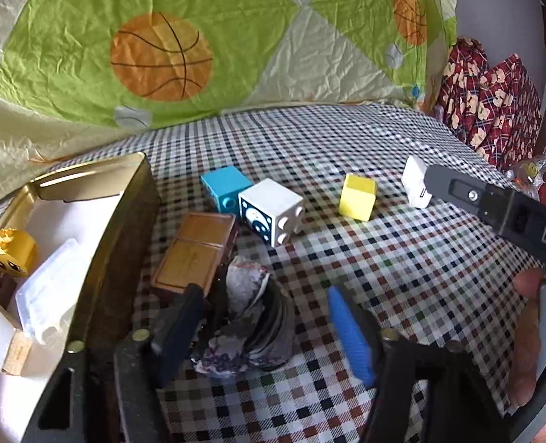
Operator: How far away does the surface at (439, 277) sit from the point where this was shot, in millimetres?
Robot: The depth is 156 mm.
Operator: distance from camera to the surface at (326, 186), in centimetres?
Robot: I'd say 24.0 cm.
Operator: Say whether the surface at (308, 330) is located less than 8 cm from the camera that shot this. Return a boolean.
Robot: False
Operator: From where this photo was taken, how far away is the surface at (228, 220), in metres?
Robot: Its depth is about 0.175 m.
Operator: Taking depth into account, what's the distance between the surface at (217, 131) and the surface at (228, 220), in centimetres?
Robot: Looks like 22.0 cm.
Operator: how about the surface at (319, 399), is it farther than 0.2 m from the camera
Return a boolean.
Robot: False
